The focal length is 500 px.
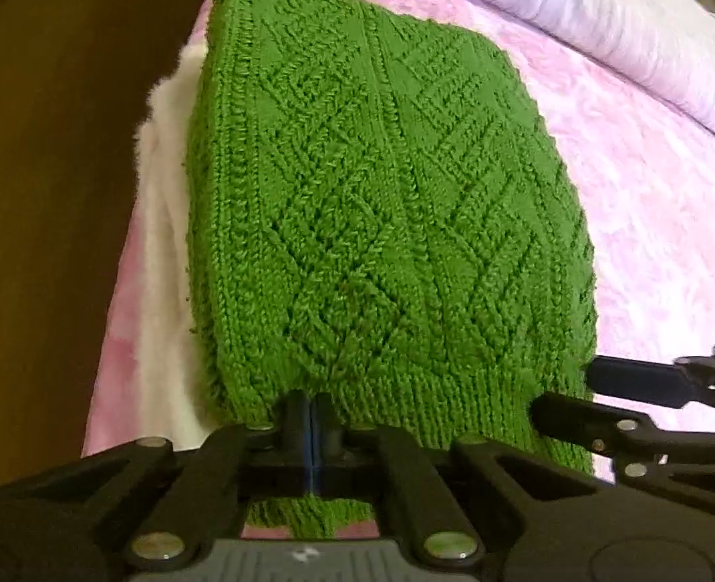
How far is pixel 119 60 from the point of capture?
1.001 m

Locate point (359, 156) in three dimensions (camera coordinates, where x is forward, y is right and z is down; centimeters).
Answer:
(19.3, 0.1, -5.3)

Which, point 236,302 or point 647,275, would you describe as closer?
point 236,302

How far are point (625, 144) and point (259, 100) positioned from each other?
521mm

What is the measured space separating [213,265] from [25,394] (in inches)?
28.37

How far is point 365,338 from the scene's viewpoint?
164 millimetres

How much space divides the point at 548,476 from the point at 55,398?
799 mm

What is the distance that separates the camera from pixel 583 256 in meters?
0.232

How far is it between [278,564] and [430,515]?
0.079 ft

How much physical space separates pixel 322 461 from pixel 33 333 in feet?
2.639

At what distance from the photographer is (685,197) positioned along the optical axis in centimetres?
55.2

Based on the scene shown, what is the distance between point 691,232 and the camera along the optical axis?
20.31 inches

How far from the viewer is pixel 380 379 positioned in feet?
0.536

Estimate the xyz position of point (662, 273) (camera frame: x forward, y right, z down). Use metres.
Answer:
(0.438, 0.310, -0.017)

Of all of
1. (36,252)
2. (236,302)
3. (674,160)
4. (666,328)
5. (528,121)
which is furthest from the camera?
(36,252)

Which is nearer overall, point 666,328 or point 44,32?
point 666,328

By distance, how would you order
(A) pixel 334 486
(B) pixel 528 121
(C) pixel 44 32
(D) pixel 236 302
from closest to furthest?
(A) pixel 334 486 < (D) pixel 236 302 < (B) pixel 528 121 < (C) pixel 44 32

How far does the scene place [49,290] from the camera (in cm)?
74.4

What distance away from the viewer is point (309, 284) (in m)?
0.163

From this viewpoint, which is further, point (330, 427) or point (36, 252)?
point (36, 252)

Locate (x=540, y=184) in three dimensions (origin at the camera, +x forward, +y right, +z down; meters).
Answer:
(0.236, 0.093, -0.053)

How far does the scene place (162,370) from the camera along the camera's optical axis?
0.160 m

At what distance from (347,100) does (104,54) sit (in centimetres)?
109.9
